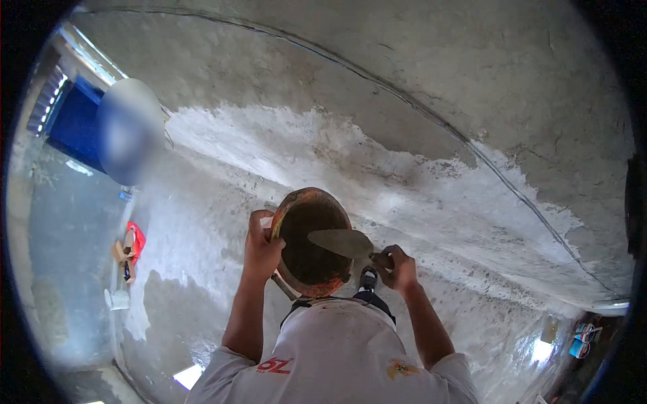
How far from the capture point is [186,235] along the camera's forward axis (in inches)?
60.69

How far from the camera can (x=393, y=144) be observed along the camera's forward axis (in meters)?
0.446

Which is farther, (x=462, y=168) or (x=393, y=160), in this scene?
(x=393, y=160)

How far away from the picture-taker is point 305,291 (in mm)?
464

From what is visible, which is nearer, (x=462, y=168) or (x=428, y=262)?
(x=462, y=168)

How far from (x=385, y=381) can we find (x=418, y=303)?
275mm

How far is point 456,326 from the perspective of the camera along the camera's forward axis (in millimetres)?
1147

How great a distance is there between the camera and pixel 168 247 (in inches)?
59.16

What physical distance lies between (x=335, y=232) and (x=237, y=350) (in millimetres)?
369

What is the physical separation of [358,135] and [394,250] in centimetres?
30.3

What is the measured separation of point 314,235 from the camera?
497 mm

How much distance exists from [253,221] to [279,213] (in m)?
0.069

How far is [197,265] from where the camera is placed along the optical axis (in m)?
1.481

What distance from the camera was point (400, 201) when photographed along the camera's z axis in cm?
76.1

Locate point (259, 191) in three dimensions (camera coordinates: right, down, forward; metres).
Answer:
(-0.510, -0.116, 1.596)

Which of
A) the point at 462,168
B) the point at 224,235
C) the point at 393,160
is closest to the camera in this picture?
the point at 462,168

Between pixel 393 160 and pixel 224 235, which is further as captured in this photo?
pixel 224 235

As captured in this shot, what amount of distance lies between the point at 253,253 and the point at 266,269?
0.133 ft

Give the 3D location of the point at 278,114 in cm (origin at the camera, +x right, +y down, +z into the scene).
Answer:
(-12.9, -26.2, 54.2)

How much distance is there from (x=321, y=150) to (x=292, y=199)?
0.241 meters

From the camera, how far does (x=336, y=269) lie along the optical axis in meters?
0.574

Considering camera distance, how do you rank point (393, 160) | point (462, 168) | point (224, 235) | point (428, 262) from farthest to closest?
point (224, 235)
point (428, 262)
point (393, 160)
point (462, 168)

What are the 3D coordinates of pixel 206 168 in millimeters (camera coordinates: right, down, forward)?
(-1079, -344, 1675)
